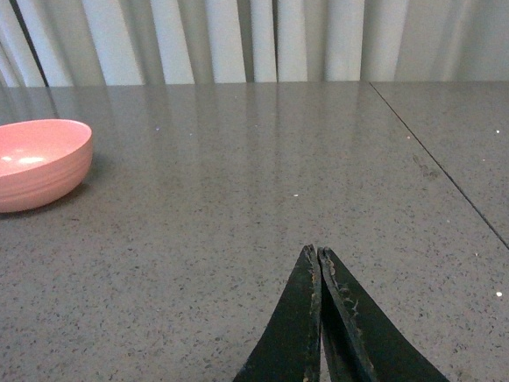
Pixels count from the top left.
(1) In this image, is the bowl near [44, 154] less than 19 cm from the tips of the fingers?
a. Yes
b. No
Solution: b
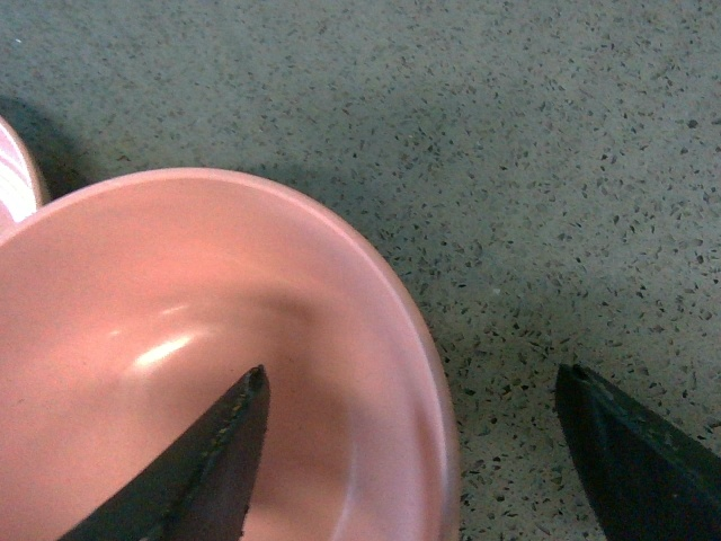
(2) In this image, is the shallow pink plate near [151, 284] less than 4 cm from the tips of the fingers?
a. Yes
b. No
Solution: b
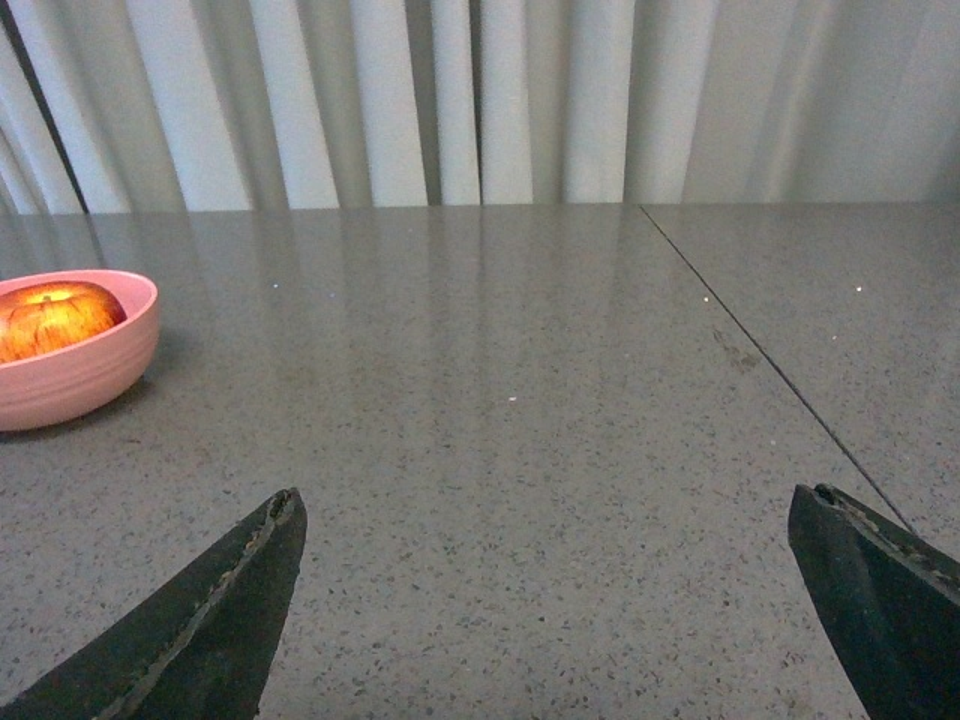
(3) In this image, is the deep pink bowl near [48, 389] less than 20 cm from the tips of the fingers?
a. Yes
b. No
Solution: b
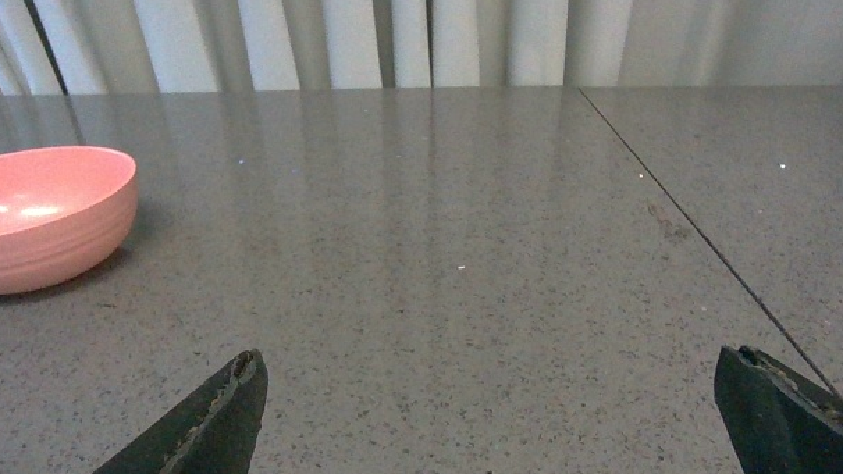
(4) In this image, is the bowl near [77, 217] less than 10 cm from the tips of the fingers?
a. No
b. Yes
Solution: a
